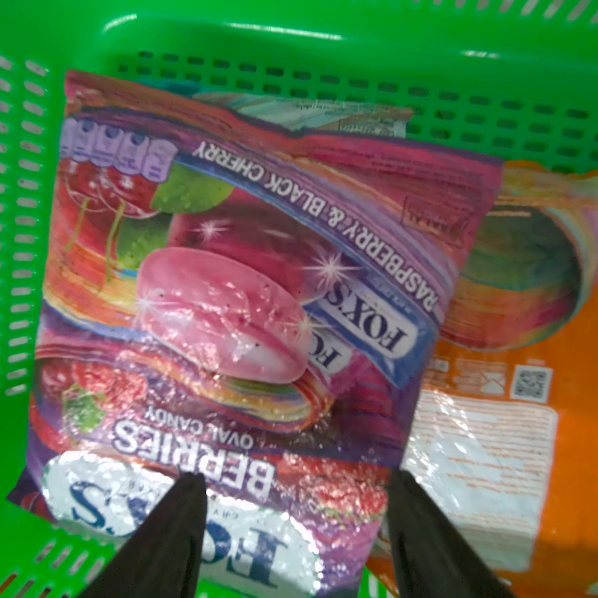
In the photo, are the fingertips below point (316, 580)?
no
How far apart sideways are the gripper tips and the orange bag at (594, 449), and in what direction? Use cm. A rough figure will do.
10 to the right
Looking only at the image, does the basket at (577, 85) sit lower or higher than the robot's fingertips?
higher
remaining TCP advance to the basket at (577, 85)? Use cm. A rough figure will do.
8
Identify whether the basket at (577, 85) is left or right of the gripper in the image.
right
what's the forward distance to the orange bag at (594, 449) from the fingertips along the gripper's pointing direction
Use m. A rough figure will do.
0.02
